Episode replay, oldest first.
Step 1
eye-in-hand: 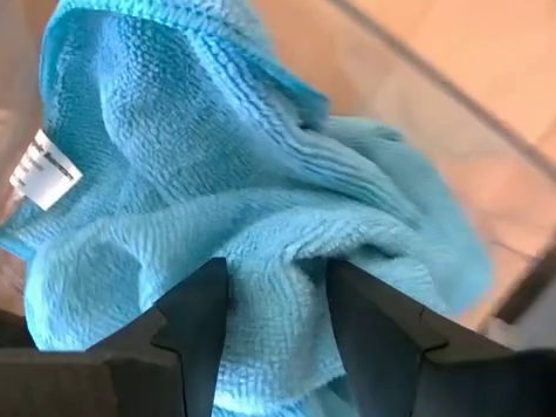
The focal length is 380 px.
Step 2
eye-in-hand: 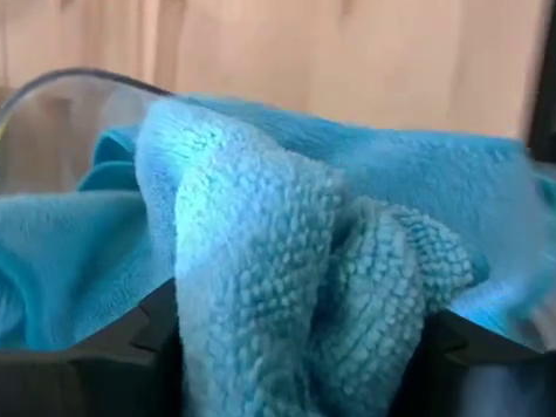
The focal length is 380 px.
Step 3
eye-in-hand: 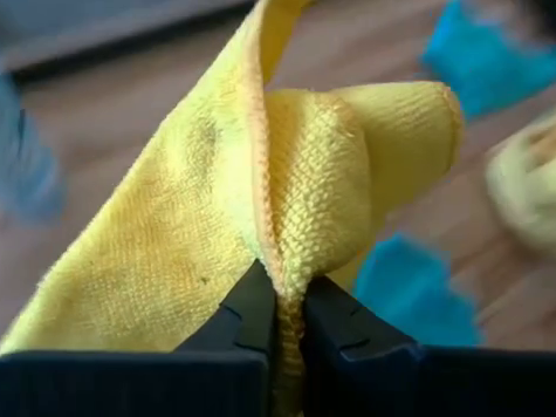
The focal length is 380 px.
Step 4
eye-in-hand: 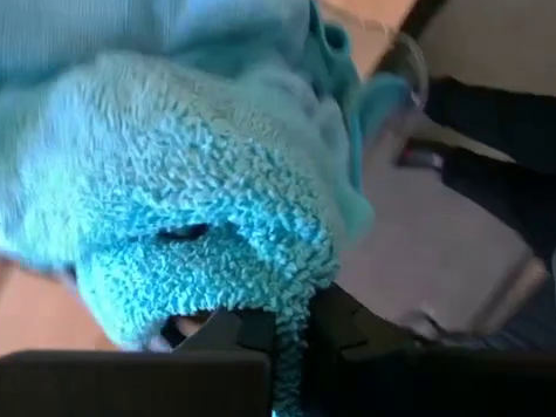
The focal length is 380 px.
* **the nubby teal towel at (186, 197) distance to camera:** 8.5 centimetres
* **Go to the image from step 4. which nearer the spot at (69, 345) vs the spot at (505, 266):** The spot at (69, 345)
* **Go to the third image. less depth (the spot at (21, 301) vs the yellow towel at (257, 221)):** The yellow towel at (257, 221)
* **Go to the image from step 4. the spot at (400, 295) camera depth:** 129.8 centimetres
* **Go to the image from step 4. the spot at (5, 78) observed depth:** 14.3 centimetres
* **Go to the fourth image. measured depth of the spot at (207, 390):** 3.4 centimetres
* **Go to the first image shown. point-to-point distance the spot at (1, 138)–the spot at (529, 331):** 30.9 centimetres
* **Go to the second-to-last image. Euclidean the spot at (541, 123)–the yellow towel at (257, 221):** 44.5 centimetres
